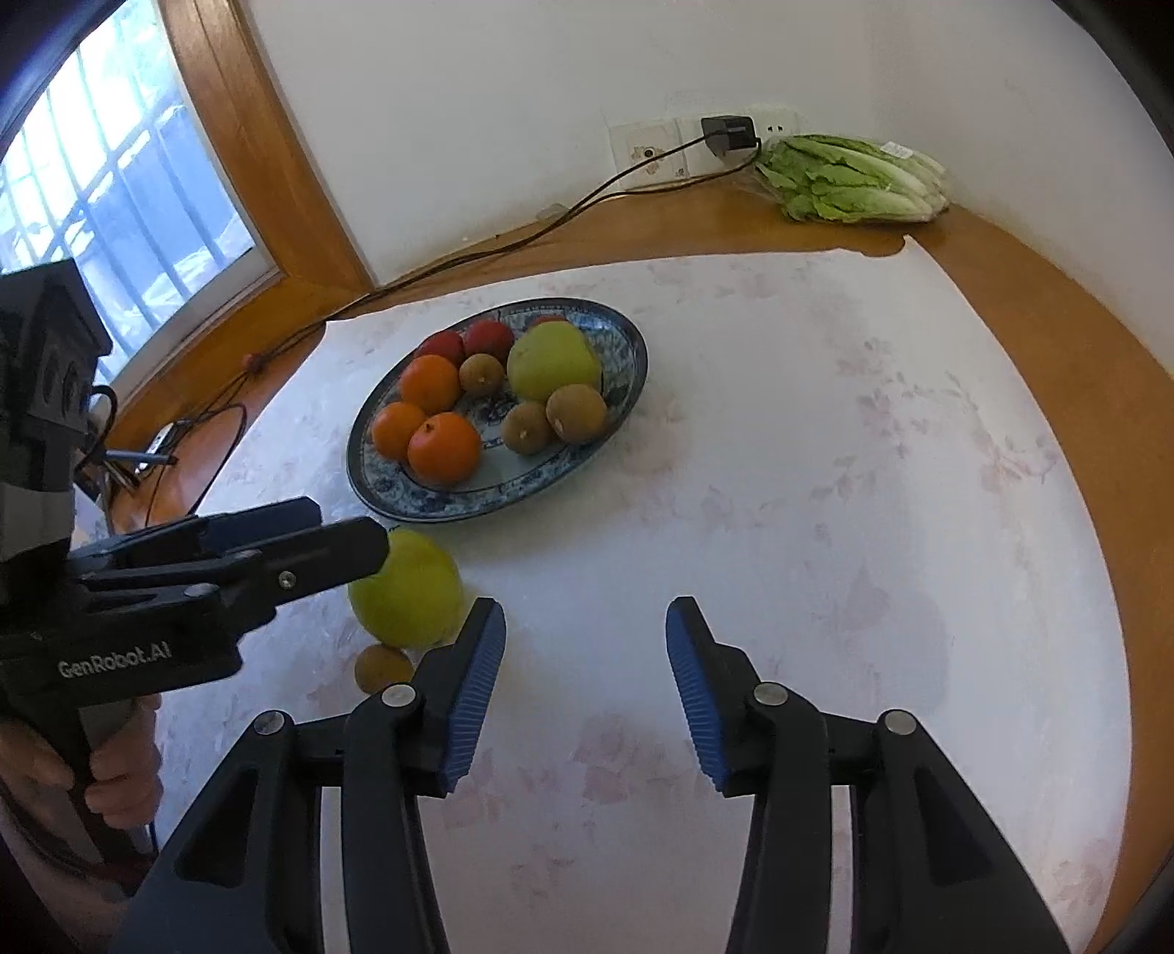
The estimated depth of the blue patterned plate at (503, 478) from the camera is 0.209 metres.
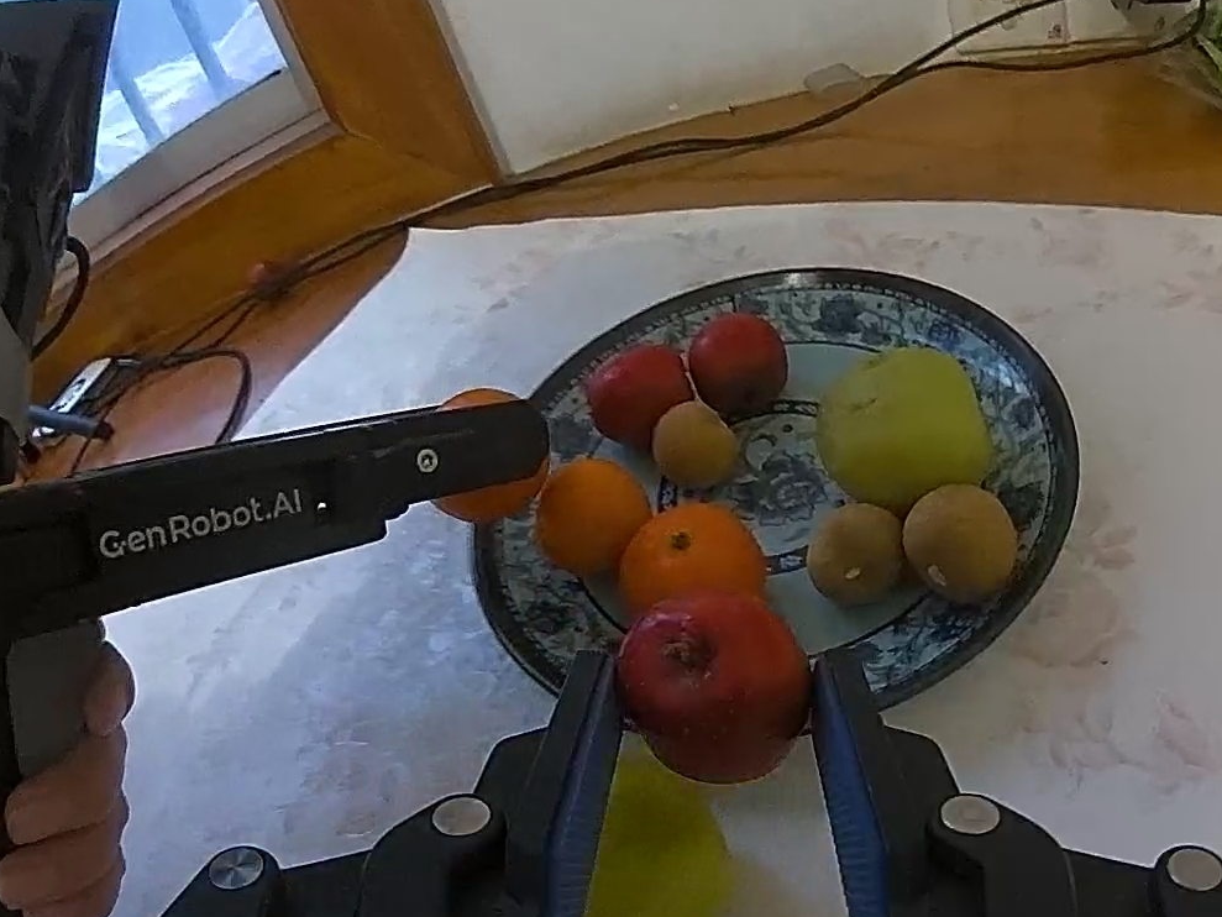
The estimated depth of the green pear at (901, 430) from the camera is 0.176 metres.
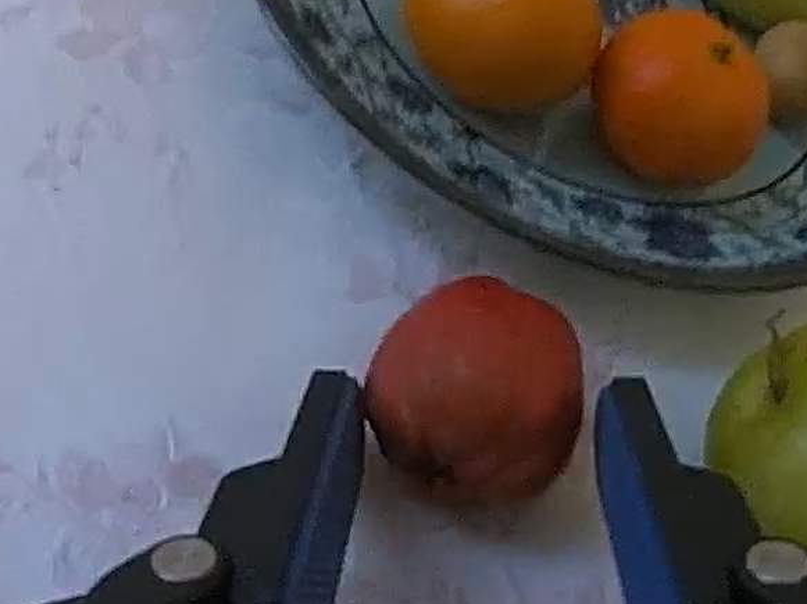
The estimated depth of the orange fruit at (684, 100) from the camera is 0.152 metres.
